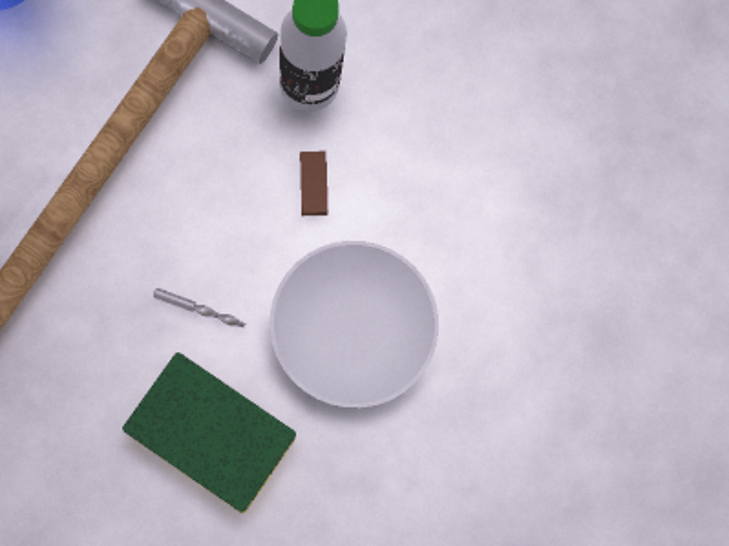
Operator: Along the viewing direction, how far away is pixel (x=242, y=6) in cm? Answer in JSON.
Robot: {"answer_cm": 94.1}
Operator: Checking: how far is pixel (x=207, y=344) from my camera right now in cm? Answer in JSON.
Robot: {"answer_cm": 88.4}
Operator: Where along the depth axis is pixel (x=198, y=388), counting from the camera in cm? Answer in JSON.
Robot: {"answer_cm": 84.7}
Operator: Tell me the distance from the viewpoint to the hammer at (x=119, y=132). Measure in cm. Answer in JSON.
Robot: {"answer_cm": 88.7}
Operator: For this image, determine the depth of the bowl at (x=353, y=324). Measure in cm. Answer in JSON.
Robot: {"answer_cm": 89.1}
